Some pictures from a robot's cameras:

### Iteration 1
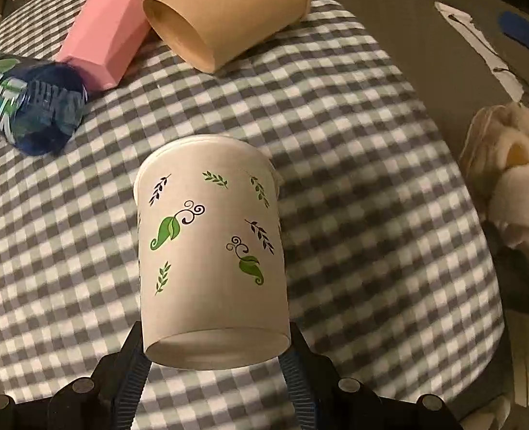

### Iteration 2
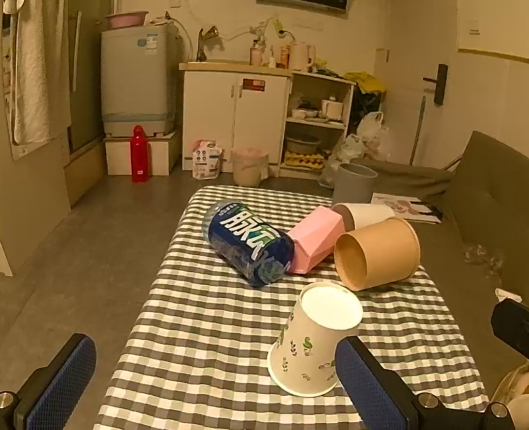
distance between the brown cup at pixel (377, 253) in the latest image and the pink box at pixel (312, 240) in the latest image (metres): 0.082
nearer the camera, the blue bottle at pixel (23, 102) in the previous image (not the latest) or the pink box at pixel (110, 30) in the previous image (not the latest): blue bottle
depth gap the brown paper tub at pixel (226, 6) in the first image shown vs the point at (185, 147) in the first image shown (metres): 0.027
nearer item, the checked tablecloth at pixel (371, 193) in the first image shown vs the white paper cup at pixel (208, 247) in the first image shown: white paper cup
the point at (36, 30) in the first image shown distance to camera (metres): 0.213
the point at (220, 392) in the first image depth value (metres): 0.147
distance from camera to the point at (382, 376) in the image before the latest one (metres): 0.156
